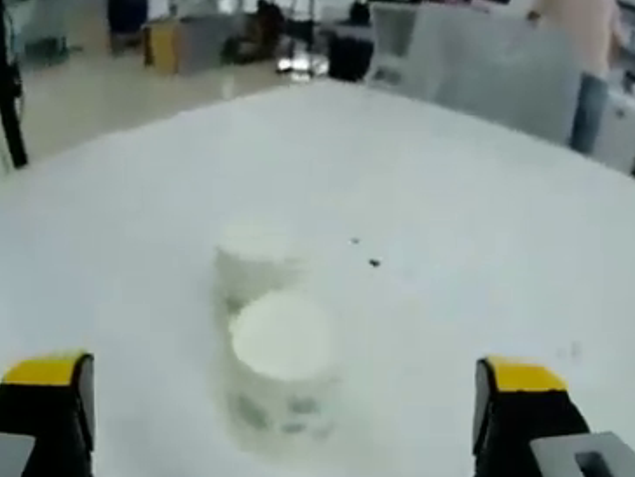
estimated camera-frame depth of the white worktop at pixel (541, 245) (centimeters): 36.4
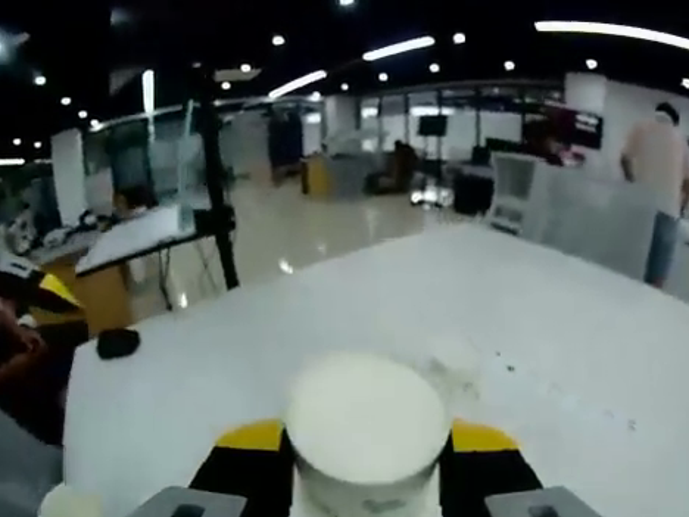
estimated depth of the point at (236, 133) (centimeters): 581.3
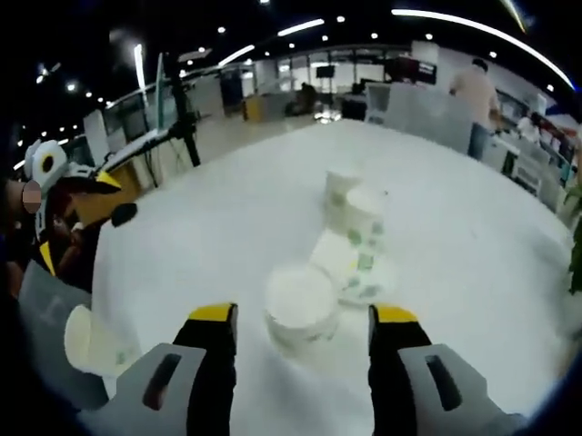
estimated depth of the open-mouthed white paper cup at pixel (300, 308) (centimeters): 11.4
